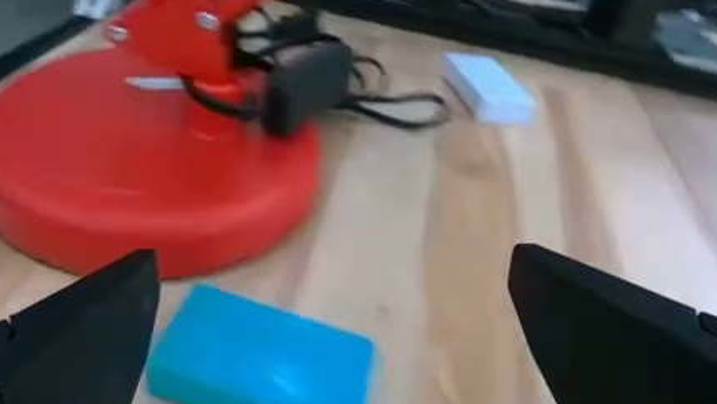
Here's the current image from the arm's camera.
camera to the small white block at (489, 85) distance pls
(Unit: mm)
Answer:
342
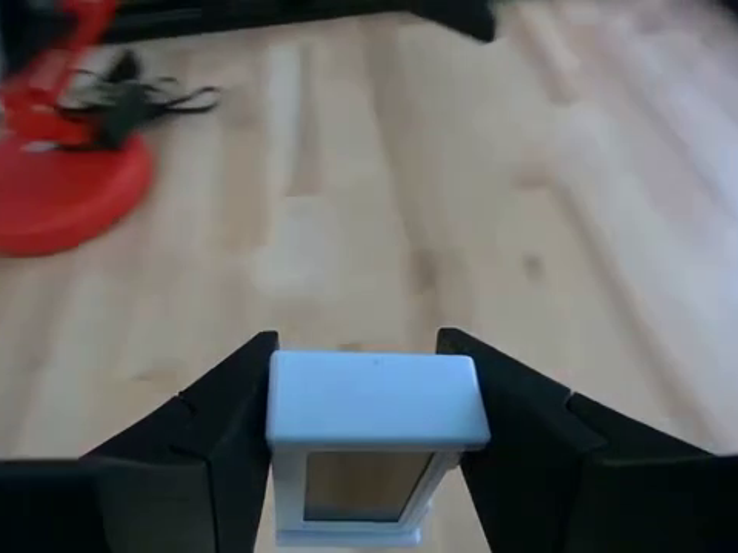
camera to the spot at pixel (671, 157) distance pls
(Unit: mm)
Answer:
387
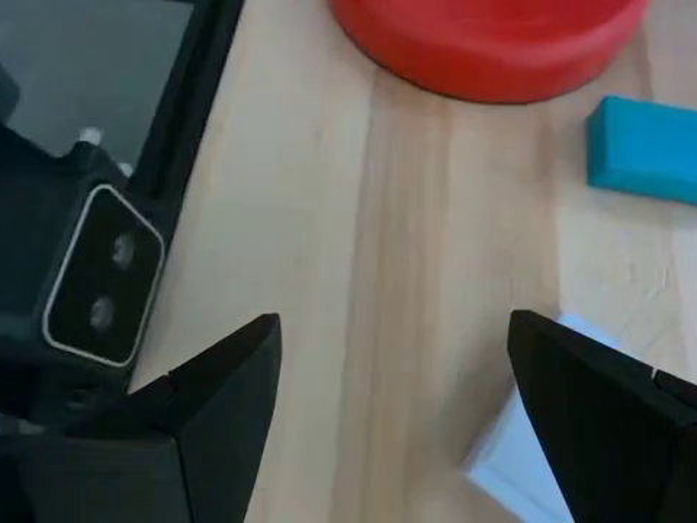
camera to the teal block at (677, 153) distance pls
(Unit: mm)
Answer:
175
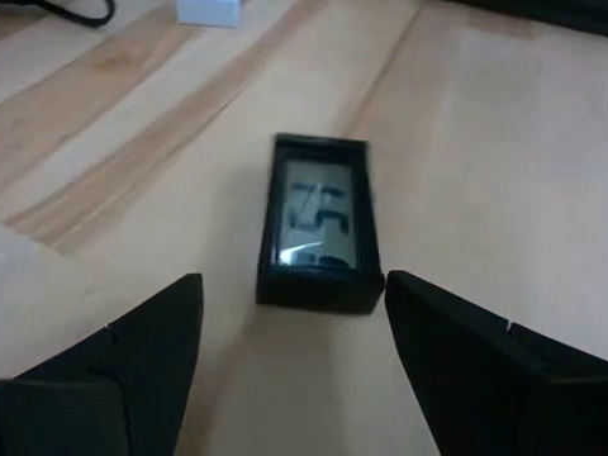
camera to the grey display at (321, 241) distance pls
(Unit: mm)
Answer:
120
